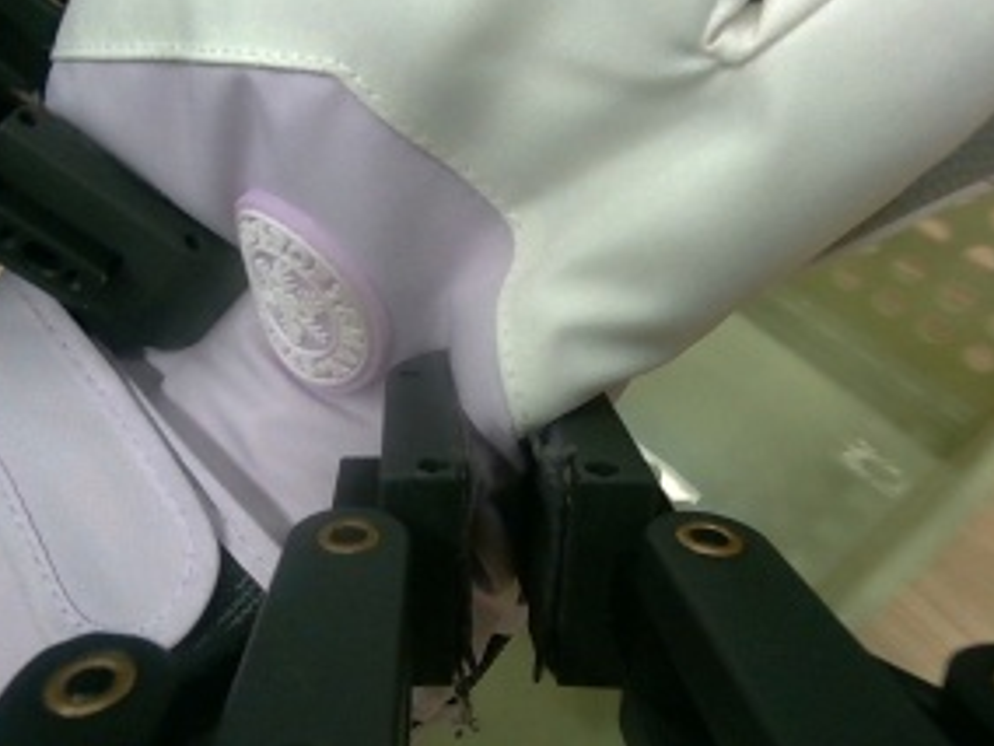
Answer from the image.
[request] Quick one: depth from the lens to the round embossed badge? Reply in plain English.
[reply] Roughly 97 mm.
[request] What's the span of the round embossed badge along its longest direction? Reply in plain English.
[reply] Maybe 27 mm.
